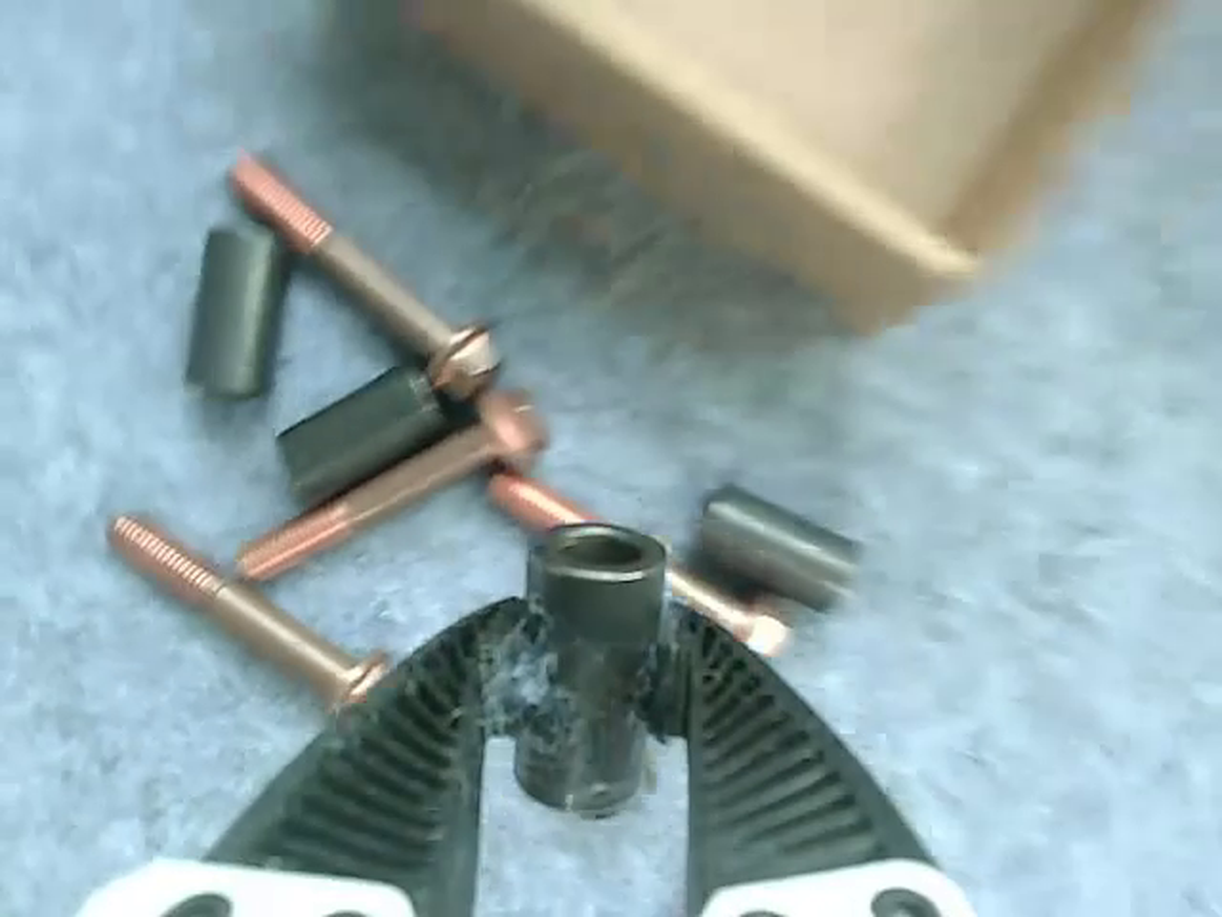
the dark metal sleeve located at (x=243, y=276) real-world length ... 36 mm
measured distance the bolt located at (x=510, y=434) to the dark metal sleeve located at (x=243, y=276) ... 65 mm
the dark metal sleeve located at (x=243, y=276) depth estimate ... 183 mm
